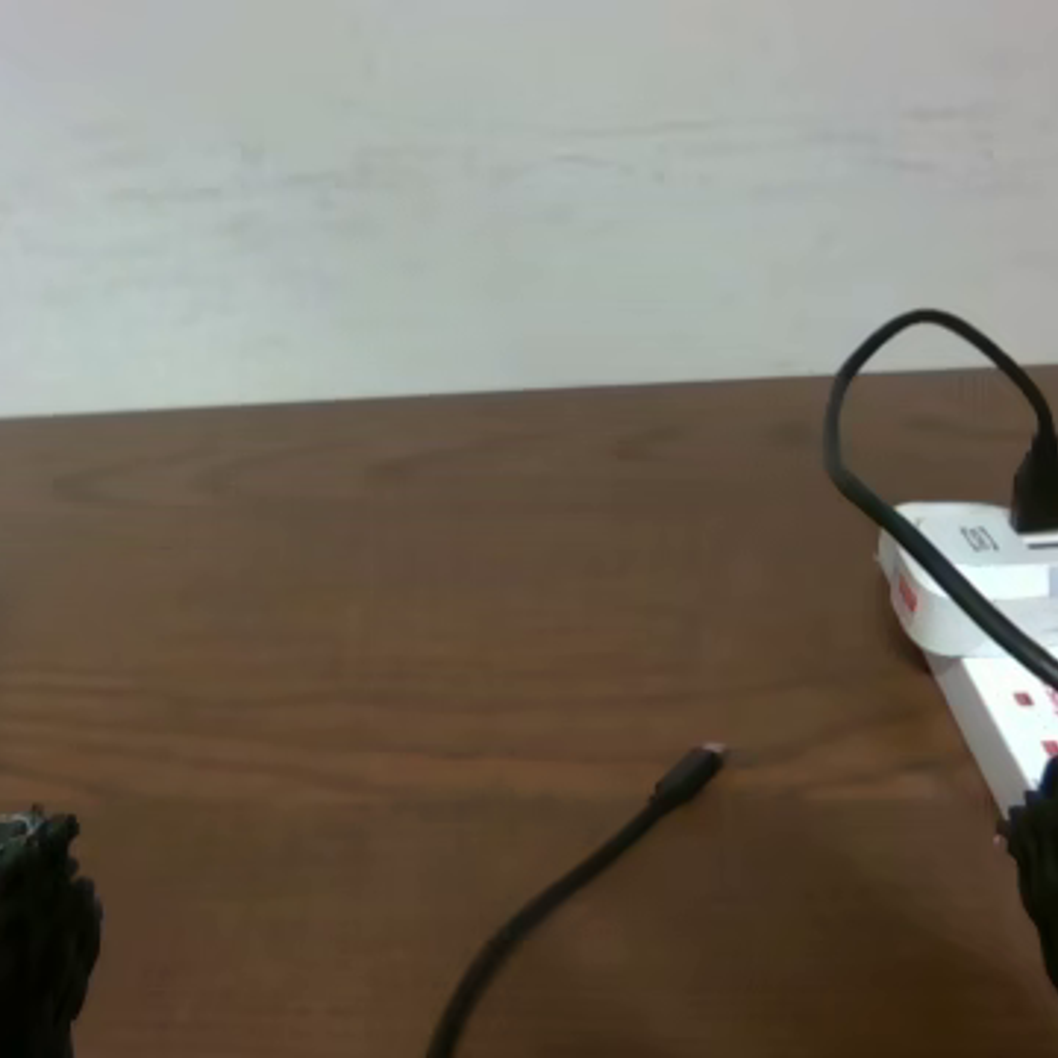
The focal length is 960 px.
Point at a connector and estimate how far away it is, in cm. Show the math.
Pixel: (1041, 483)
Endpoints: (1040, 433), (1040, 530)
Size in the image = 530 - 433 = 97 px
Real size: about 3.3 cm
Distance from the camera = focal length * real size / size in the image = 960 * 3.3 / 97 = 32.7 cm
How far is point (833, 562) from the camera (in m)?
0.419
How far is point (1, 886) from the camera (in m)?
0.082
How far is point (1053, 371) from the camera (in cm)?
57.1
